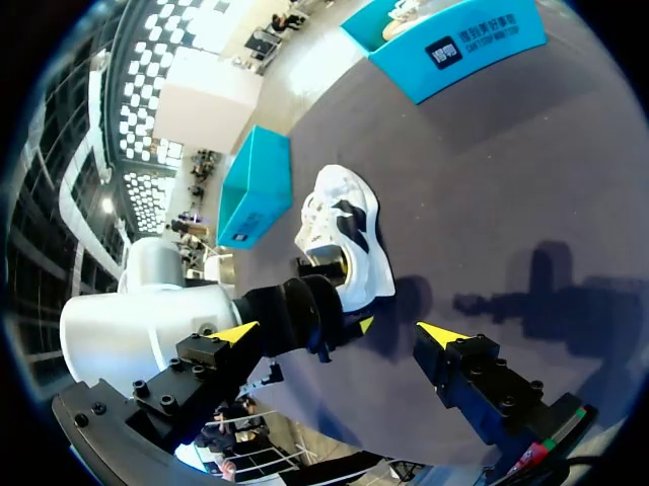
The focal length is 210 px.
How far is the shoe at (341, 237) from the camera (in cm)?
34.5
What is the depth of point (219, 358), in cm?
6.4
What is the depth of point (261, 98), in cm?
426.5
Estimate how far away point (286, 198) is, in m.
0.579
